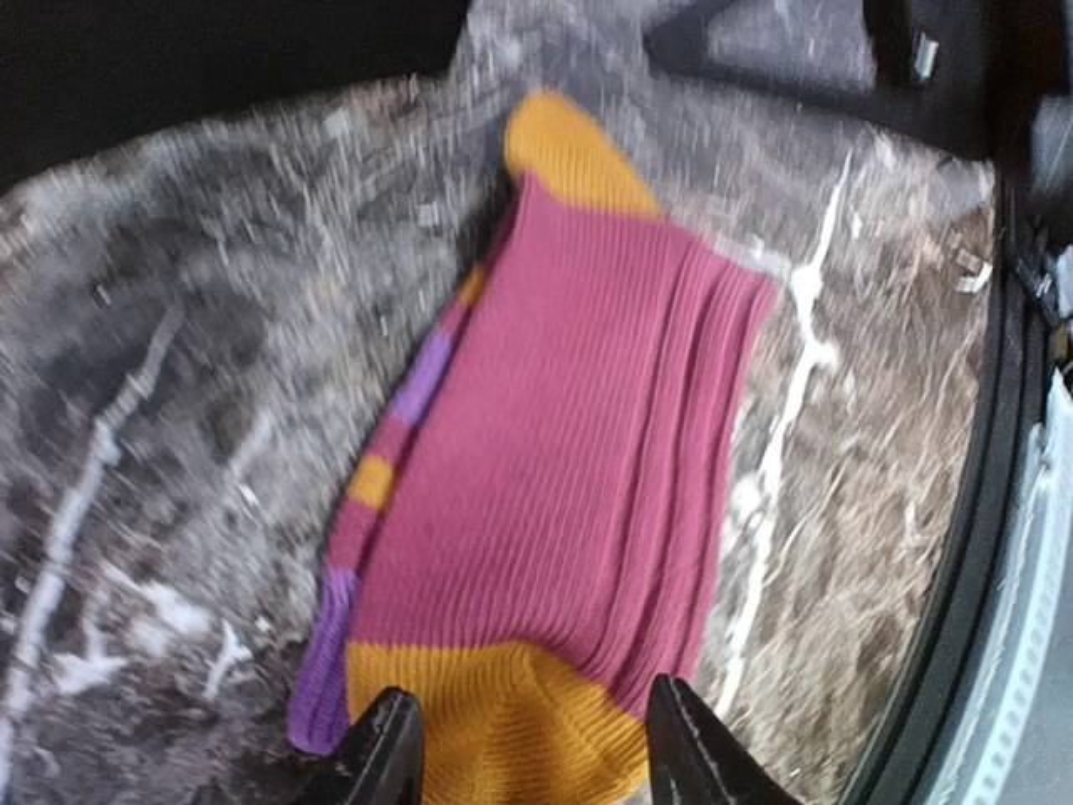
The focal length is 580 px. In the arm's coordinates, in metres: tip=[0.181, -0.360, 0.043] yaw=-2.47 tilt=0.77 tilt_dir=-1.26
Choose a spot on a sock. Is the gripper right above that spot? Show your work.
Sock: pixel (539, 566)
Spot straight below the gripper: (502, 685)
Offset right in the image ≈ 0.007 m
Offset up in the image ≈ 0.025 m
Image right, in the arm's axes = (cos(yaw), sin(yaw)) = (cos(-2.47), sin(-2.47)) = (-0.783, -0.622)
Image up, in the arm's axes = (-sin(yaw), cos(yaw)) = (0.622, -0.783)
Move = offset right × image right + offset up × image up = 0.007 × (-0.783, -0.622) + 0.025 × (0.622, -0.783) = (0.010, -0.024) m
Goal = tip + move = (0.181, -0.360) + (0.010, -0.024) = (0.191, -0.384) m
Length of the move = √(0.010² + (-0.024)²) = 0.026 m
Lined up (within 0.02 m)? 0.026 ≥ 0.02, so no
